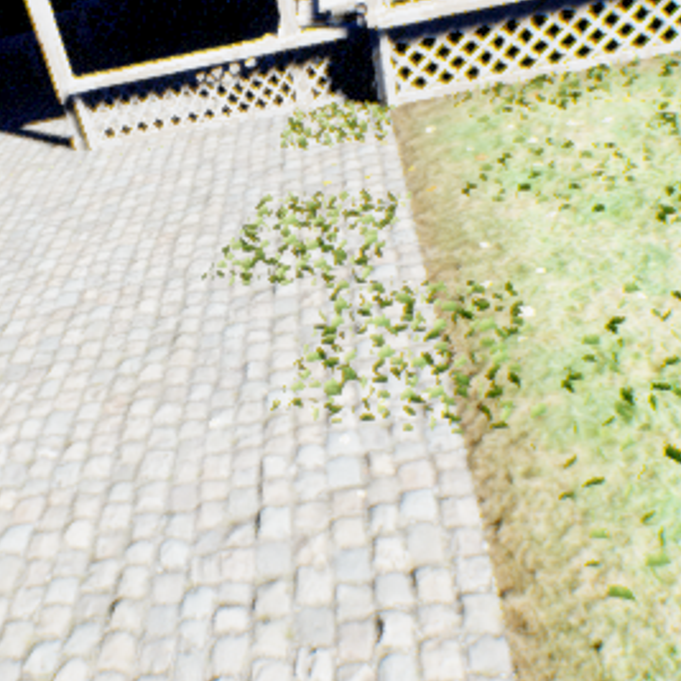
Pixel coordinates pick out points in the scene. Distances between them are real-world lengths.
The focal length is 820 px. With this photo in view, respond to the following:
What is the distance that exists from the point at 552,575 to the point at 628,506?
2.03 feet

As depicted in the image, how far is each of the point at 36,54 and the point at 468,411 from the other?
1211 cm

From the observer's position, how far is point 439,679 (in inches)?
160

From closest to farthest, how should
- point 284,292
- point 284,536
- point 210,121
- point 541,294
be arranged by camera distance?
point 284,536
point 541,294
point 284,292
point 210,121

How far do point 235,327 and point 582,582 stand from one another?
3.22 meters

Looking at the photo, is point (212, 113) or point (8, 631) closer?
point (8, 631)

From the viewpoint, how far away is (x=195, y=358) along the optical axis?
248 inches

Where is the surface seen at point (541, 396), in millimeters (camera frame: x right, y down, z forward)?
(1218, 322, 5468)

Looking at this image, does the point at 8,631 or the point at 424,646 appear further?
the point at 8,631

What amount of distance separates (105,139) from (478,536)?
7750mm

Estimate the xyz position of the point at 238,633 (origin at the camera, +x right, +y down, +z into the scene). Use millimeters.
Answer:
(-557, 1497, 4353)

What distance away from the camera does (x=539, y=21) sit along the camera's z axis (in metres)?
11.2

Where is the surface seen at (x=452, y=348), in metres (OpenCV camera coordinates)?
(0.74, 0.03, 5.97)

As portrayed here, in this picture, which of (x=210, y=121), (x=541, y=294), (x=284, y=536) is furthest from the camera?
(x=210, y=121)

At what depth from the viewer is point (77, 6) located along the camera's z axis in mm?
13344

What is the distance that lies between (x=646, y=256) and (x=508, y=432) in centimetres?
215

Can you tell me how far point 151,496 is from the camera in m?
5.20

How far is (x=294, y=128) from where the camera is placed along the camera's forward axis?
9.59 meters

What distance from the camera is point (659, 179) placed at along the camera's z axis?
740 cm

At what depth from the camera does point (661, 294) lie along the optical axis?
6.13 meters

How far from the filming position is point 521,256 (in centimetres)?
677

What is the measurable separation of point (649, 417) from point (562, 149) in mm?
3735

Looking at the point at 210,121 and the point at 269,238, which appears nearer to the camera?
the point at 269,238
